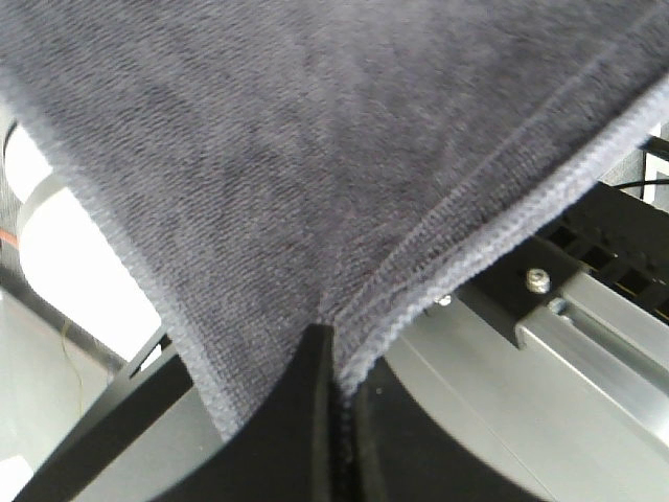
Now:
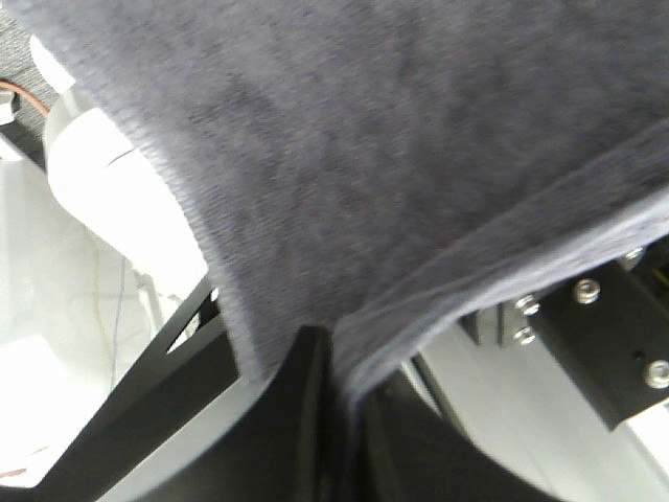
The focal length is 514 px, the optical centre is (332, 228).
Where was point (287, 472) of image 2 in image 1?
on the gripper
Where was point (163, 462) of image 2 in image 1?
[140, 459]
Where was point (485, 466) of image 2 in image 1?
on the gripper
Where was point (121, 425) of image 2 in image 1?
[99, 429]
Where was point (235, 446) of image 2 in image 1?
on the gripper
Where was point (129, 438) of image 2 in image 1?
[106, 439]
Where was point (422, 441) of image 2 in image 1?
on the gripper
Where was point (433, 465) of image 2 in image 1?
on the gripper
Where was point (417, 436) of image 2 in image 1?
on the gripper
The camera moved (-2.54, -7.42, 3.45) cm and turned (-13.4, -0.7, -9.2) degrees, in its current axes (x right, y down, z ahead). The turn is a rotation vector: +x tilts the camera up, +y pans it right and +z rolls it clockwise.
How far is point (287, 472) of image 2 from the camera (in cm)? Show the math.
In image 1: it moves with the camera, so can't triangulate
Depth ≈ 6.5 cm
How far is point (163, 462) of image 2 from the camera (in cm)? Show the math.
In image 1: (140, 459)
Lens distortion: small
With the camera's turn undone = (140, 459) rotated by (13.4, 0.7, 9.2) degrees = (137, 296)
Parallax in y = 296 - 462 = -166 px
Pixels from centre = 296 - 228 = 68 px
Depth = (focal length × move down - pixels from centre × move ahead) / parallax = (514 × (-7.42) - 68 × 3.45) / (-166) = (-3813.88 - 234.6) / (-166) = -4048.48 / (-166) = 24.4 cm
